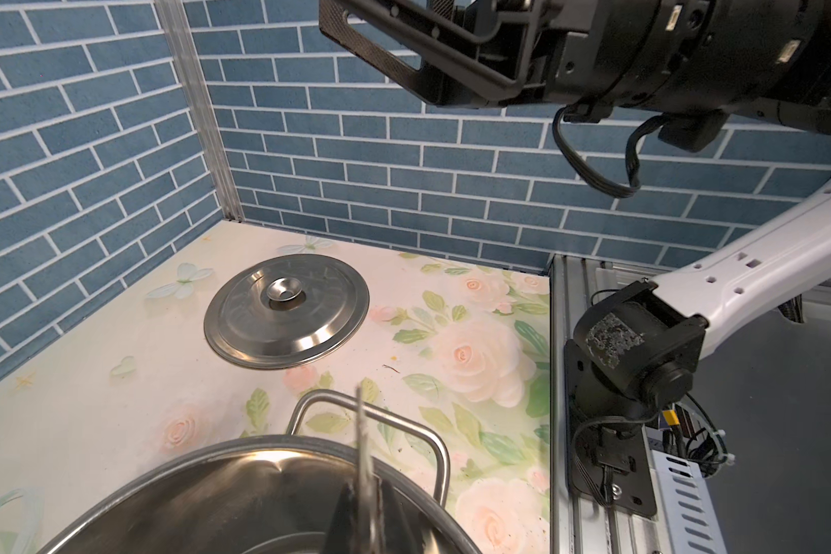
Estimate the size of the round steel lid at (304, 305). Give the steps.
Real size ≈ 25.3 cm
Opposite edges: (206, 338), (366, 285)
Size in the image = sqrt((366 - 206)^2 + (338 - 285)^2) = 169 px
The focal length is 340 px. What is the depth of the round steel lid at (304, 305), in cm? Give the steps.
Depth = focal length * real size / size in the image = 340 * 25.3 / 169 = 50.9 cm
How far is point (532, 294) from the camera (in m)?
0.54
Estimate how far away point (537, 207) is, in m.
0.57
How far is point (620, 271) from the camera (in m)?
0.57
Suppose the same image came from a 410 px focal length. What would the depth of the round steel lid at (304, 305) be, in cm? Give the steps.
Depth = focal length * real size / size in the image = 410 * 25.3 / 169 = 61.4 cm
